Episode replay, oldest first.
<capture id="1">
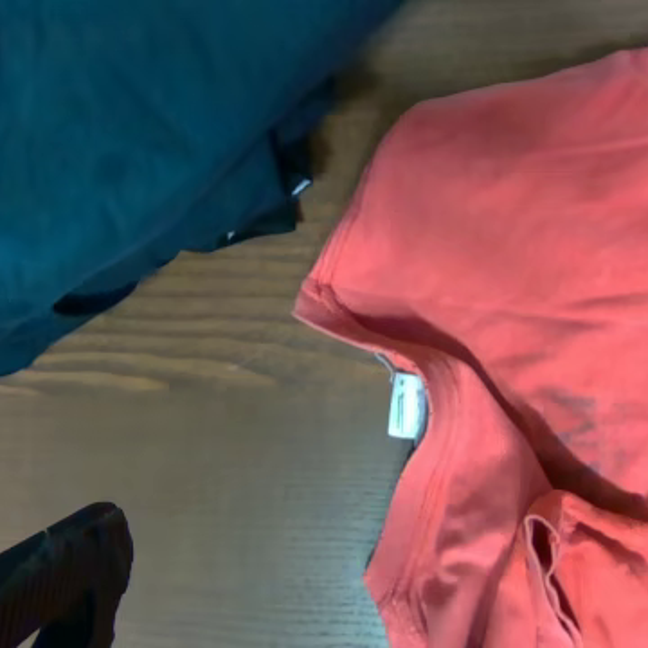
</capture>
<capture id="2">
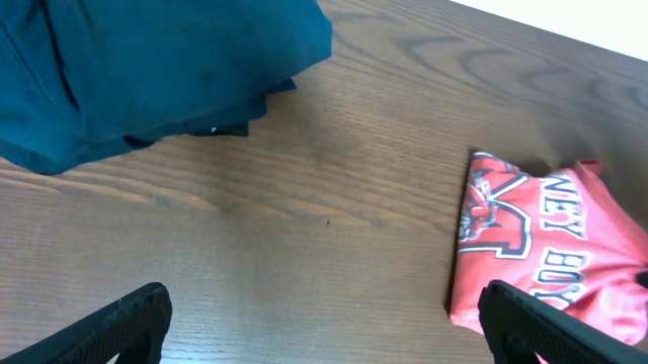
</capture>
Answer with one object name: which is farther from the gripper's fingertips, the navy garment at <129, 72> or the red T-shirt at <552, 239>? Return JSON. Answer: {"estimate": "red T-shirt"}
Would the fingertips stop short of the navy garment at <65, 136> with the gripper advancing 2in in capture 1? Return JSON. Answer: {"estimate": true}
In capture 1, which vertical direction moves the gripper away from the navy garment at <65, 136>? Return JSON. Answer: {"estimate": "down"}
